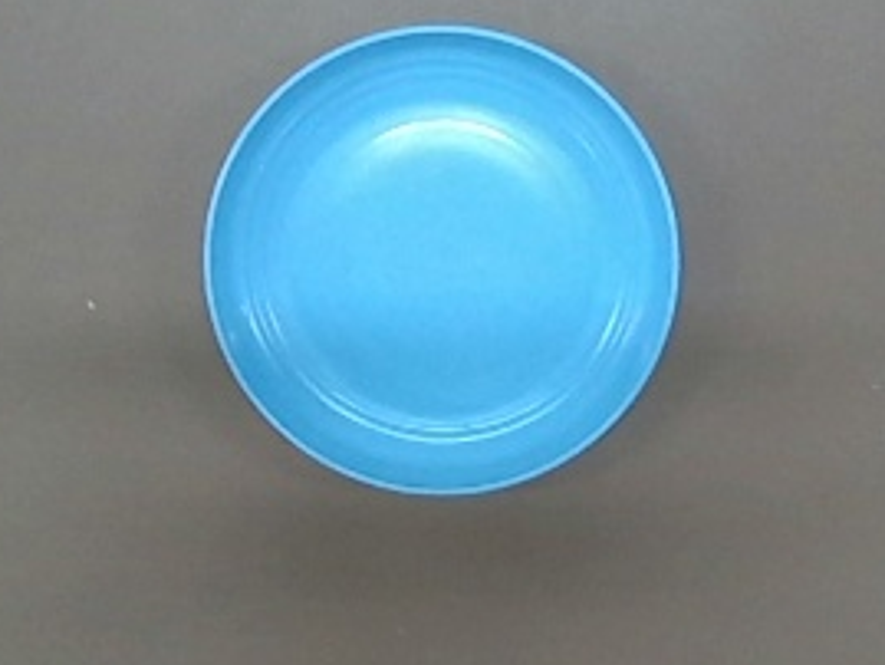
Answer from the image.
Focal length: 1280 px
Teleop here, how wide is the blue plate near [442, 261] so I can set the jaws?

I'd estimate 19.8 cm.

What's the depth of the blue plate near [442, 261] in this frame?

Roughly 55.0 cm.

